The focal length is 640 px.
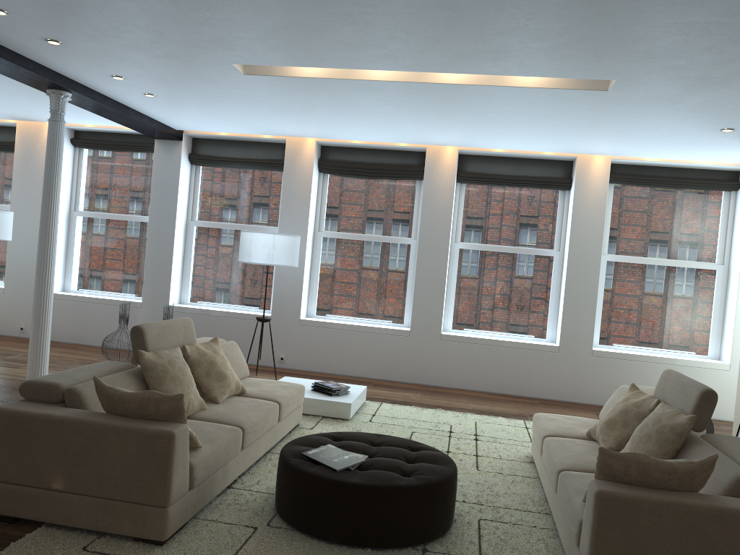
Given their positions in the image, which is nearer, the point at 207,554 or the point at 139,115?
the point at 207,554

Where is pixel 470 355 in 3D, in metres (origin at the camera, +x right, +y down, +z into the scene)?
(1.26, 0.98, 8.03)

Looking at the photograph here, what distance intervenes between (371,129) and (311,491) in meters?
4.85

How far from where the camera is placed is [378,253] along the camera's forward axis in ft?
28.0

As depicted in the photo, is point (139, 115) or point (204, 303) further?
point (204, 303)

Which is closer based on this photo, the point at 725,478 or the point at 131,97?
the point at 725,478

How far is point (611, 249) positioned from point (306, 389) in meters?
4.35

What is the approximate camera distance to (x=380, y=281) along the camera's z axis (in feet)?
28.0

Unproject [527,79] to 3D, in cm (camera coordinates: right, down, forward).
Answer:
(126, -158, 513)

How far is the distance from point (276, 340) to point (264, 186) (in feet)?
6.98

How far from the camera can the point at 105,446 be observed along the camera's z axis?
314 cm

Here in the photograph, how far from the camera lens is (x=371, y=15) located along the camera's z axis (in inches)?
155

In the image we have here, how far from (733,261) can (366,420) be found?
5.00 m

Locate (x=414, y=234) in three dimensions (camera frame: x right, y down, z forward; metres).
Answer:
(0.59, -0.57, 8.49)

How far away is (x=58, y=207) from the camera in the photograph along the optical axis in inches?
251

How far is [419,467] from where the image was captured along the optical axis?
3.60 m

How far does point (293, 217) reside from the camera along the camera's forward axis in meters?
8.37

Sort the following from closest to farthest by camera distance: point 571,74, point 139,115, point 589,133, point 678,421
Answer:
point 678,421 → point 571,74 → point 589,133 → point 139,115

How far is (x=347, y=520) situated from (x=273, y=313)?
5337 mm

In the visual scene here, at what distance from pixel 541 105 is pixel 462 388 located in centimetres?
381

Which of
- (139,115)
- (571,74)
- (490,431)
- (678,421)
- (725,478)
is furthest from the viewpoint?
(139,115)

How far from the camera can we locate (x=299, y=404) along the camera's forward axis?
5429 mm

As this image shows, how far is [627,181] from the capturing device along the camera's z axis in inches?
313
